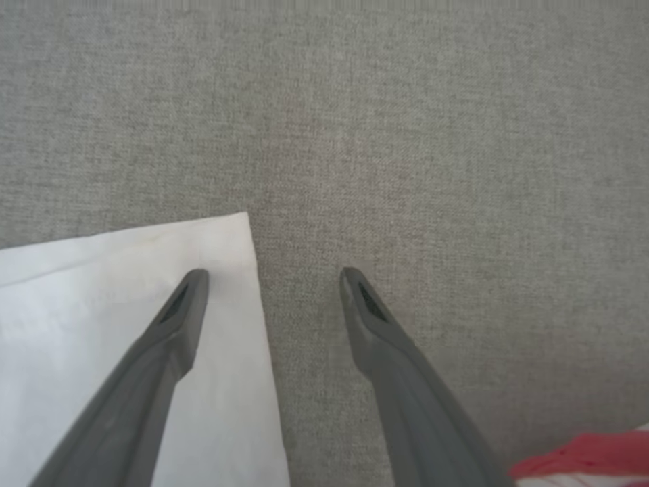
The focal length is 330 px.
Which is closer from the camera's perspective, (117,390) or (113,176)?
(117,390)

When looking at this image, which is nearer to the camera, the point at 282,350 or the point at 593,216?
the point at 282,350

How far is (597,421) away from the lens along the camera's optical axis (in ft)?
0.418

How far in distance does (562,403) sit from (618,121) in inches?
4.37

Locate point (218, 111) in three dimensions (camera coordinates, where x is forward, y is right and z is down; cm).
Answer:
(11.2, -3.7, -4.6)

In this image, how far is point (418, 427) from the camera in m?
0.064

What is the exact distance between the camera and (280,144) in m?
0.114

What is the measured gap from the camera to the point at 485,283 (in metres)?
0.123

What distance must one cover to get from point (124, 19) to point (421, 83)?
110 millimetres

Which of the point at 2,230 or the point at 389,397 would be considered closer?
the point at 389,397

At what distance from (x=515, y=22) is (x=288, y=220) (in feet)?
0.397

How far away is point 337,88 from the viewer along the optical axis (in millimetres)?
120

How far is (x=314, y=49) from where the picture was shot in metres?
0.120

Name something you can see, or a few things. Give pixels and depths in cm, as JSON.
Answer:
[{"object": "white sleeve", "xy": [55, 339], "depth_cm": 9.6}]

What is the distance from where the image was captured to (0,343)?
0.093 metres

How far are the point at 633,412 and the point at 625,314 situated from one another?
0.119 feet

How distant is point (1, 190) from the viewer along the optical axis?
97 mm

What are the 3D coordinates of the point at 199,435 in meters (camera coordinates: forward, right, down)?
(0.106, -0.042, 0.064)
